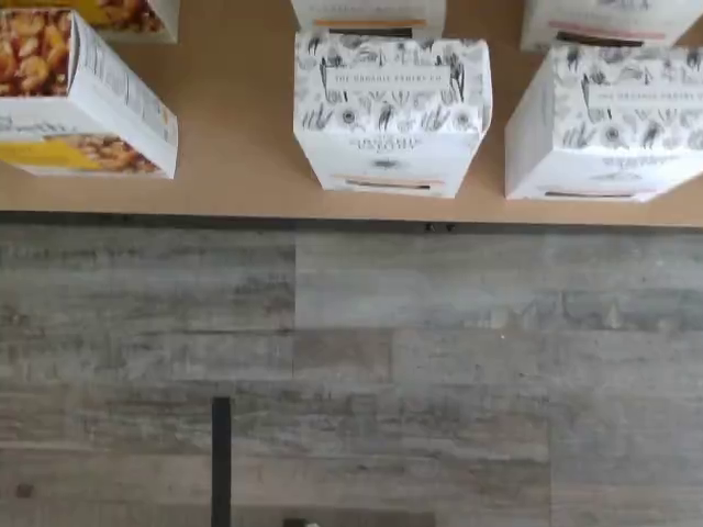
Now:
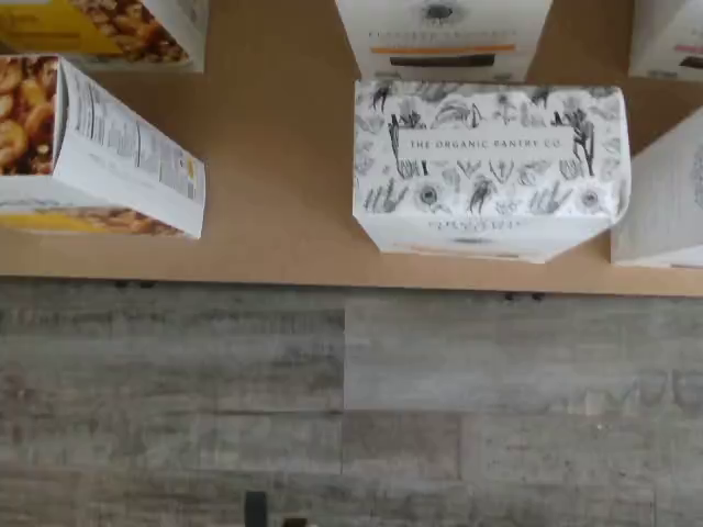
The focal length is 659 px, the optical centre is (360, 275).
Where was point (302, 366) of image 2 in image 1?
[260, 292]
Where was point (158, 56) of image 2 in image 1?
[140, 26]
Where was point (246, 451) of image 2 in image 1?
[212, 364]
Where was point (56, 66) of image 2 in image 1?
[70, 16]
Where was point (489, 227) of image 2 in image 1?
[395, 145]
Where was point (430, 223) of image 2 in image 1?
[351, 141]
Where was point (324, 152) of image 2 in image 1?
[277, 107]
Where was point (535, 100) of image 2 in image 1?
[424, 47]
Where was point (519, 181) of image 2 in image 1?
[413, 106]
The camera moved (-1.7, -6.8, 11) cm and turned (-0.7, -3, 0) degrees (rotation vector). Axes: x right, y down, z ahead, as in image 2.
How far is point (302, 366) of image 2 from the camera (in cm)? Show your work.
In image 1: (260, 292)
Lens distortion: small
With the camera's turn undone = (260, 292) rotated by (0.7, 3, 0) degrees = (295, 284)
Parallax in y = 284 - 366 = -82 px
Pixels from centre = 284 - 275 = 9 px
Depth = (focal length * move down - pixels from centre * move ahead) / parallax = (659 * (-6.8) - 9 * 11) / (-82) = (-4481.2 - 99) / (-82) = -4580.2 / (-82) = 55.9 cm
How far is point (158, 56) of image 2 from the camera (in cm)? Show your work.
In image 1: (140, 26)
Lens distortion: small
With the camera's turn undone = (140, 26) rotated by (0.7, 3, 0) degrees = (177, 21)
Parallax in y = 21 - 56 = -35 px
Pixels from centre = 21 - 275 = -254 px
Depth = (focal length * move down - pixels from centre * move ahead) / parallax = (659 * (-6.8) - (-254) * 11) / (-35) = (-4481.2 - (-2794)) / (-35) = -1687.2 / (-35) = 48.2 cm
